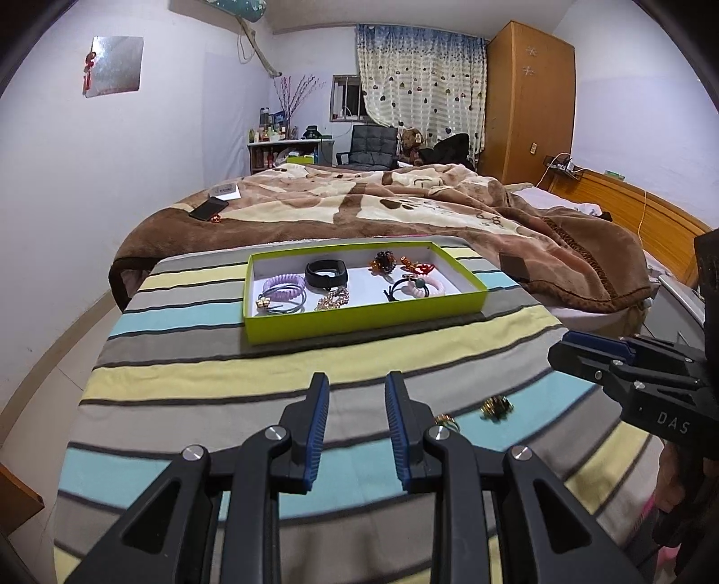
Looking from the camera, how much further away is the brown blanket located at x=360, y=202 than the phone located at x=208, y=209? Approx. 137 millimetres
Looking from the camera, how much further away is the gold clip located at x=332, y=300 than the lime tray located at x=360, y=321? Approx. 49 millimetres
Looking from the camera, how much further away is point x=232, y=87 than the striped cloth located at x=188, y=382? Approx. 1391 millimetres
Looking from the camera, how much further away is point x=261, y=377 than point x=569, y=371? Approx. 98 millimetres
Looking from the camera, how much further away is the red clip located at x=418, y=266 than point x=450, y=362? Approx. 135 millimetres
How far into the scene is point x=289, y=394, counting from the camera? Approx. 213 millimetres
